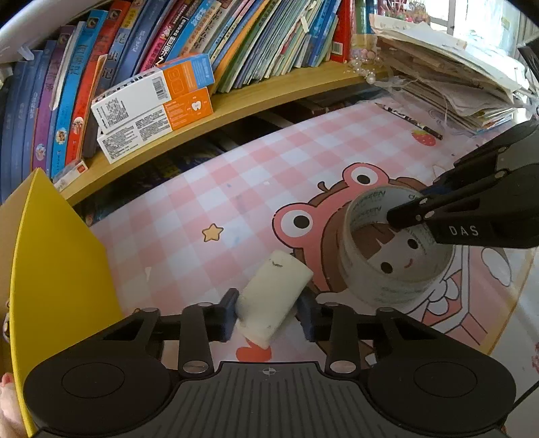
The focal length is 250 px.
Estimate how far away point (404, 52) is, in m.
0.308
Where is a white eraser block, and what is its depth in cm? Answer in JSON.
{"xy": [266, 300], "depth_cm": 13.1}
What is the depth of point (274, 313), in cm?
12.6
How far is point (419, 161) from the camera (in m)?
0.255
